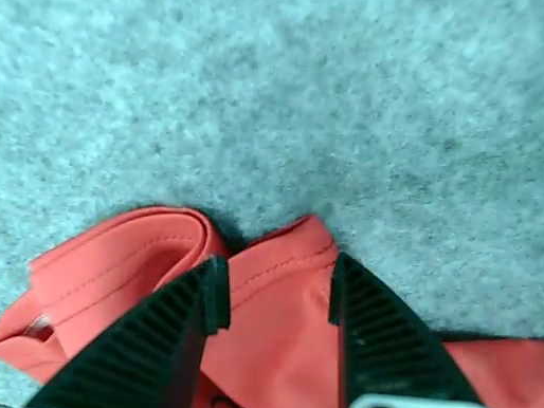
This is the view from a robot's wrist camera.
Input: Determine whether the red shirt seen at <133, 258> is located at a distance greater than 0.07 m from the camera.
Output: yes
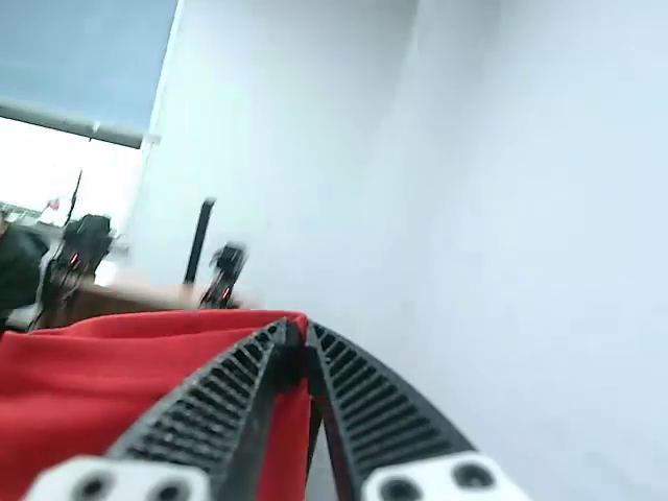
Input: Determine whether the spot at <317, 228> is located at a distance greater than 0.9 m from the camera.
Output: yes
